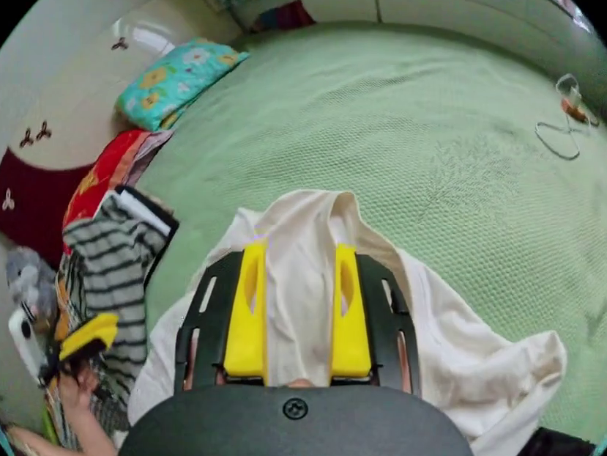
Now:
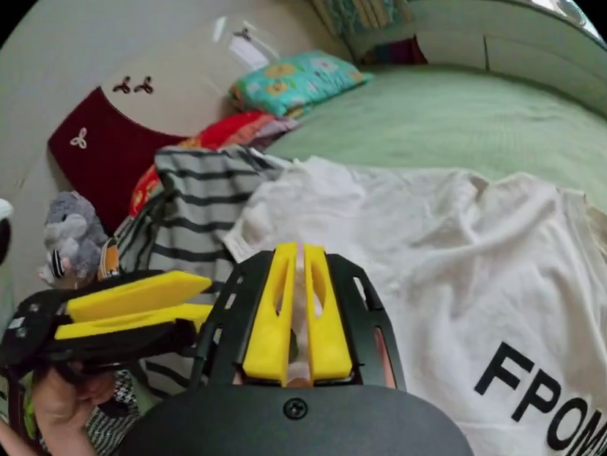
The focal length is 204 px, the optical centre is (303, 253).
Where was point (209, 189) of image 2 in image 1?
[97, 247]
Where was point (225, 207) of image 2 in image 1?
[110, 257]
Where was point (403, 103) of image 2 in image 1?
[251, 94]
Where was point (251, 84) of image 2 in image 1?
[129, 100]
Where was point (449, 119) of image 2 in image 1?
[272, 114]
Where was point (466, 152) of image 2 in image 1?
[260, 161]
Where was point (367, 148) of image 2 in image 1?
[198, 168]
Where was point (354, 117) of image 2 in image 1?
[207, 123]
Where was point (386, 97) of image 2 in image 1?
[244, 86]
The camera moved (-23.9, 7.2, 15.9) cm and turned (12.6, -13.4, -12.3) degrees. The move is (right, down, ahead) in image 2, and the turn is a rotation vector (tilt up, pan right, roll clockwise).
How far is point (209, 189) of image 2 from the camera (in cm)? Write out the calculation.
Match in image 1: (97, 247)
Lens distortion: too large to triangulate
Depth by eye ≈ 26.9 cm
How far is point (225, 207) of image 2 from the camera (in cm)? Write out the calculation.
Match in image 1: (110, 257)
Lens distortion: too large to triangulate
Depth by eye ≈ 26.1 cm
